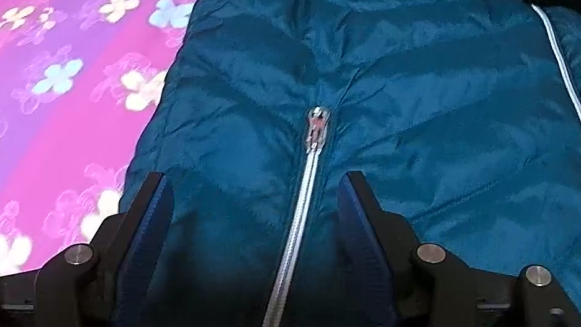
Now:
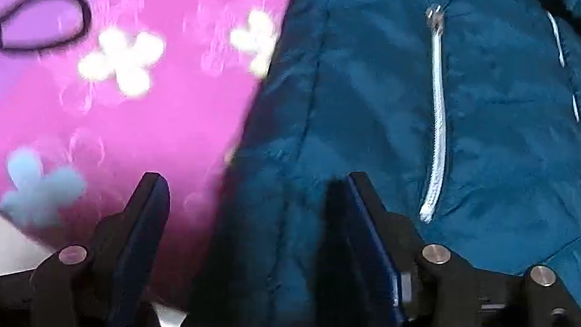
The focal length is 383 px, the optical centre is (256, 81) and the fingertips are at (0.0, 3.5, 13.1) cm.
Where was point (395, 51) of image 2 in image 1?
[236, 207]
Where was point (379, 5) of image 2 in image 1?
[222, 149]
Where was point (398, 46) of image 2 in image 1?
[239, 197]
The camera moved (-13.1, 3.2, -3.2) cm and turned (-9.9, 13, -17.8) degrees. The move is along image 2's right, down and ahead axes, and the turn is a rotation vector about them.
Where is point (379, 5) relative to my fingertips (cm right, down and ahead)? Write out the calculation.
Same point in image 1: (222, 149)
Lens distortion: small
Corrected for the turn = (222, 149) rotated by (9.9, -13, 17.8) degrees = (123, 57)
Shift in x = 123 − 379 = -256 px
Pixels from centre = 123 − 256 = -133 px
Depth = (focal length × move right − pixels from centre × move ahead) / shift = (383 × (-13.1) − (-133) × (-3.2)) / (-256) = (-5017.3 − 425.6) / (-256) = -5442.9 / (-256) = 21.3 cm
Right of the camera ≈ 7.2 cm
Down from the camera ≈ -4.4 cm
From the fingertips = (right, down, depth) − fingertips = (7.2, -4.4, 21.3) − (0.0, 3.5, 13.1) = (7.2, -7.9, 8.2) cm
Is that point where the fingertips would close? no
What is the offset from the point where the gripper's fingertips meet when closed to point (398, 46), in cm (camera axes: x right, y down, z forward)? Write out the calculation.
Same point in image 1: (239, 197)
Lens distortion: small
Corrected for the turn = (239, 197) rotated by (9.9, -13, 17.8) degrees = (127, 108)
Shift in x = 127 − 398 = -271 px
Pixels from centre = 127 − 256 = -129 px
Depth = (focal length × move right − pixels from centre × move ahead) / shift = (383 × (-13.1) − (-129) × (-3.2)) / (-271) = (-5017.3 − 412.8) / (-271) = -5430.1 / (-271) = 20.0 cm
Right of the camera ≈ 7.8 cm
Down from the camera ≈ -1.9 cm
From the fingertips = (right, down, depth) − fingertips = (7.8, -1.9, 20.0) − (0.0, 3.5, 13.1) = (7.8, -5.4, 6.9) cm
Is that point where the fingertips would close? no
